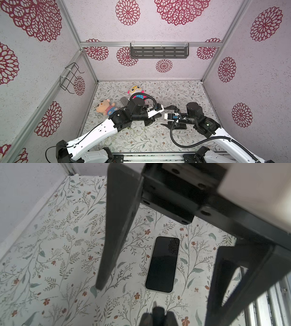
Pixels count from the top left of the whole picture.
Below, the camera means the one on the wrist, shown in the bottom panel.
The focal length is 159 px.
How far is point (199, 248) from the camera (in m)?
0.431
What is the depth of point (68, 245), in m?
0.502
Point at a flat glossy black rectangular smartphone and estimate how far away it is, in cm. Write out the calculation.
Position in the image: (163, 264)
Opposite edges: (158, 291), (167, 237)
Size in pixels = sqrt((167 - 158)^2 + (291 - 237)^2) = 55 px
Real size ≈ 14.5 cm
Distance from the camera = focal length * real size / size in pixels = 159 * 14.5 / 55 = 41.9 cm
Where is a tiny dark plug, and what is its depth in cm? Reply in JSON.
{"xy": [157, 320], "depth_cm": 8.6}
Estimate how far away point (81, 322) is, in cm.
36.6
